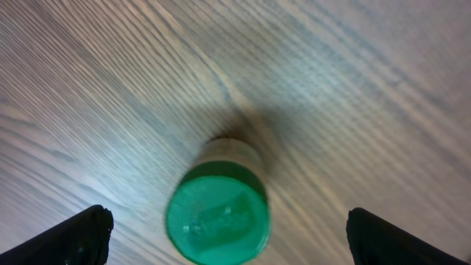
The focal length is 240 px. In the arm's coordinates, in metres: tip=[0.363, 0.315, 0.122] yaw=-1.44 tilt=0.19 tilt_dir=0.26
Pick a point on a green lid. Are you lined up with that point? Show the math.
Green lid: at (218, 216)
Going straight down, the gripper lands at: (235, 176)
Gap right in the picture ~ -0.009 m
Gap up in the picture ~ -0.022 m
Picture right, in the arm's axes = (cos(yaw), sin(yaw)) = (cos(-1.44), sin(-1.44)) = (0.130, -0.991)
Picture up, in the arm's axes = (-sin(yaw), cos(yaw)) = (0.991, 0.130)
Move = gap right * picture right + gap up * picture up = -0.009 * (0.130, -0.991) + (-0.022) * (0.991, 0.130) = (-0.023, 0.006) m
Goal = tip + move = (0.363, 0.315) + (-0.023, 0.006) = (0.340, 0.321) m
Length of the move = sqrt((-0.023)**2 + 0.006**2) = 0.024 m
Lined up (within 0.02 m)? 0.024 >= 0.02, so no
